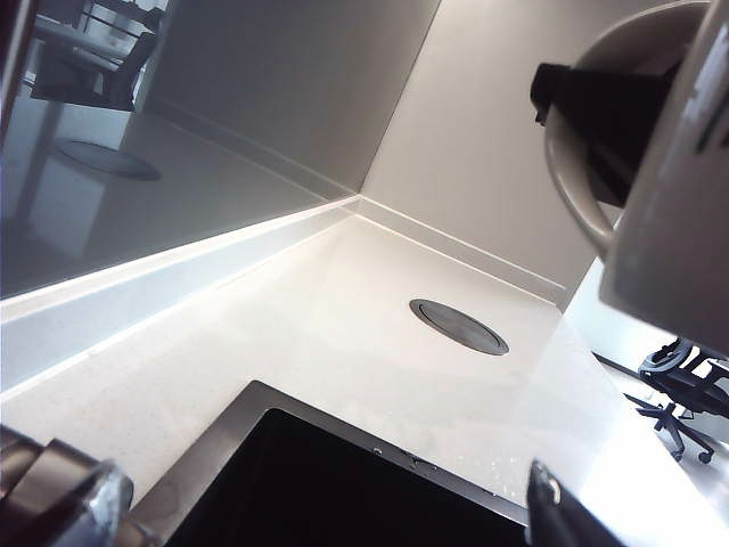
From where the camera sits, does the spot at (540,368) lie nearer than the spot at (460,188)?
Yes.
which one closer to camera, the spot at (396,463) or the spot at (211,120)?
The spot at (396,463), by the look of it.
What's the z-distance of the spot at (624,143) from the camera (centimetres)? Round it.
Looks like 16 centimeters.
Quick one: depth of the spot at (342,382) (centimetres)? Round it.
49 centimeters.
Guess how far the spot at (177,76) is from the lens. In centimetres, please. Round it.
Roughly 38 centimeters from the viewpoint.
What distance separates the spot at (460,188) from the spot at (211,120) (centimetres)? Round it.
My estimate is 92 centimeters.
